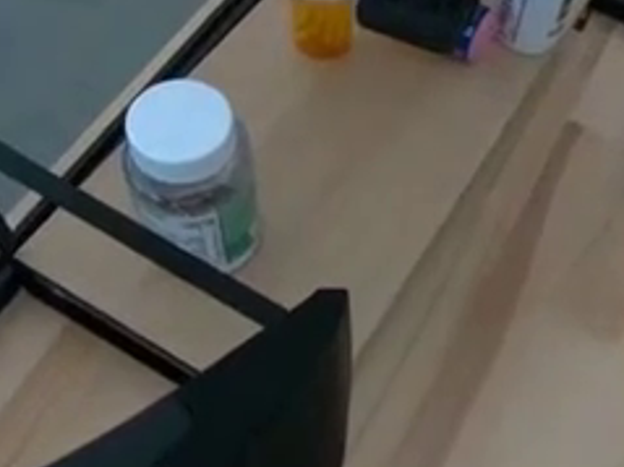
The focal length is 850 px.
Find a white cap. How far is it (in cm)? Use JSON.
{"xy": [181, 121], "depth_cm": 39.7}
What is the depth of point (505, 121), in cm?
56.8
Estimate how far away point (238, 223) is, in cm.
44.7
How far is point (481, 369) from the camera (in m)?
0.519
